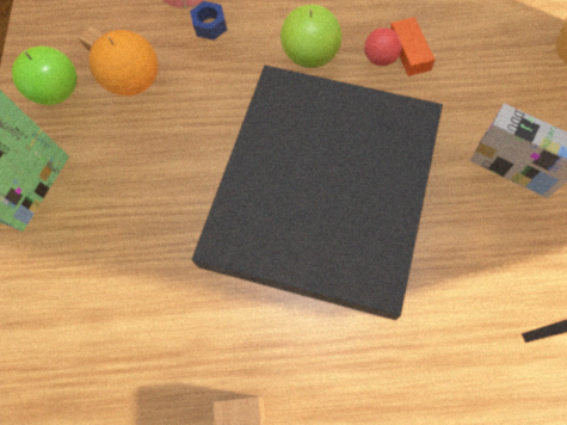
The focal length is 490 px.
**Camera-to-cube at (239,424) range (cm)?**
41.2 centimetres

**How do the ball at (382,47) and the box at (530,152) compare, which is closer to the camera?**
the box

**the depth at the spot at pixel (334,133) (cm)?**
50.6 centimetres

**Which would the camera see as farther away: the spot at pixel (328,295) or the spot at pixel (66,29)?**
the spot at pixel (66,29)

